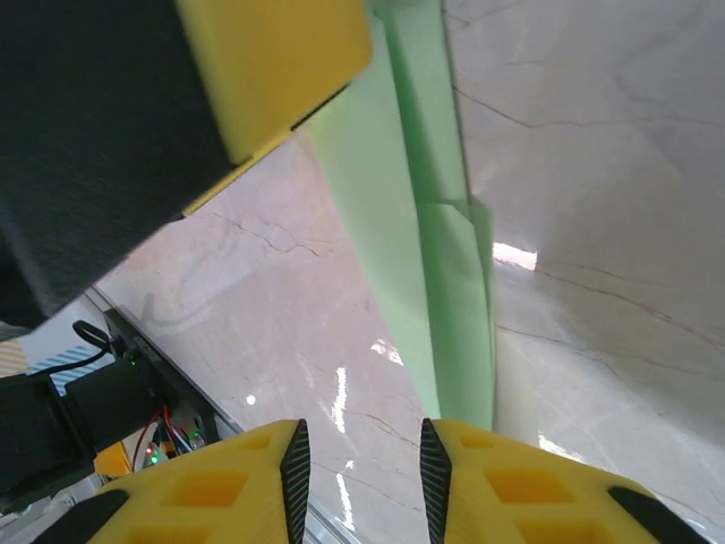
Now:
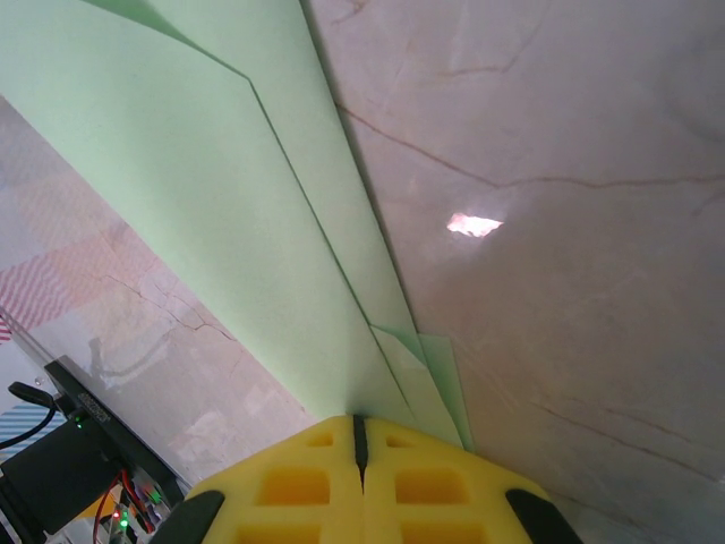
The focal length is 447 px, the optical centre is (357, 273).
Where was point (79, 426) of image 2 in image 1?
[133, 363]
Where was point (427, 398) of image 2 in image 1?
[468, 278]
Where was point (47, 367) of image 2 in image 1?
[106, 313]
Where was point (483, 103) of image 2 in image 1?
[528, 80]
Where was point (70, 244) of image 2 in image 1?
hidden
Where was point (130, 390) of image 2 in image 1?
[194, 325]
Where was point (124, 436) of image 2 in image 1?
[170, 376]
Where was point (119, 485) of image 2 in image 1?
[157, 422]
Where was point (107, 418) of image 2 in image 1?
[158, 359]
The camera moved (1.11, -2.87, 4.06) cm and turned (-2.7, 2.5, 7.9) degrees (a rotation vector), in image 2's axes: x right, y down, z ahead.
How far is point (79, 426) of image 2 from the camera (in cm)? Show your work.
Same point in image 1: (133, 363)
Lens distortion: small
Corrected for the turn = (133, 363) rotated by (2.7, -2.5, -7.9) degrees = (124, 375)
Parallax in y = 375 − 426 = -51 px
Pixels from centre = 375 − 273 = 102 px
Depth = (focal length × move down − pixels from centre × move ahead) ÷ parallax = (447 × (-2.87) − 102 × 4.06) ÷ (-51) = (-1282.89 − 414.12) ÷ (-51) = -1697.01 ÷ (-51) = 33.3 cm
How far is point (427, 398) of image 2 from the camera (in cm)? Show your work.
Same point in image 1: (468, 278)
Lens distortion: small
Corrected for the turn = (468, 278) rotated by (2.7, -2.5, -7.9) degrees = (446, 243)
Parallax in y = 243 − 398 = -155 px
Pixels from centre = 243 − 273 = -30 px
Depth = (focal length × move down − pixels from centre × move ahead) ÷ parallax = (447 × (-2.87) − (-30) × 4.06) ÷ (-155) = (-1282.89 − (-121.8)) ÷ (-155) = -1161.09 ÷ (-155) = 7.5 cm
